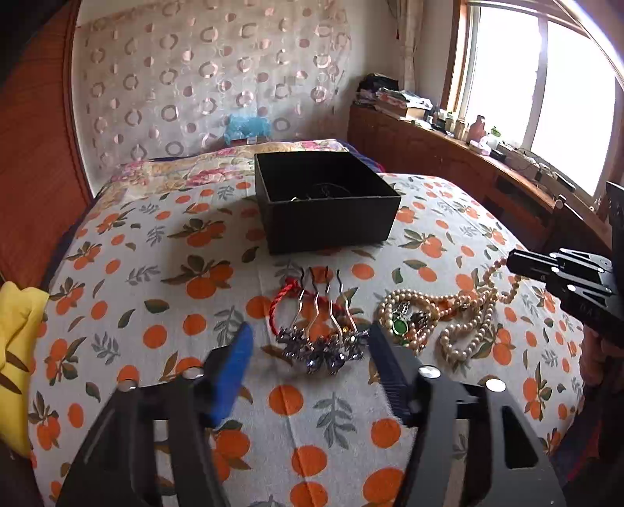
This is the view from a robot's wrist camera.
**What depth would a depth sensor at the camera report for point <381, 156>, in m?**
1.78

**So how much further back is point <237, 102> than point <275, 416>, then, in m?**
1.44

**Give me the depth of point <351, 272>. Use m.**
0.22

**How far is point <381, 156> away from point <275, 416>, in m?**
2.02

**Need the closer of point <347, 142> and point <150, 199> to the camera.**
point <150, 199>

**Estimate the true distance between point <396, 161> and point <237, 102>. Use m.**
1.37

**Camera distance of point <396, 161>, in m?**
1.64

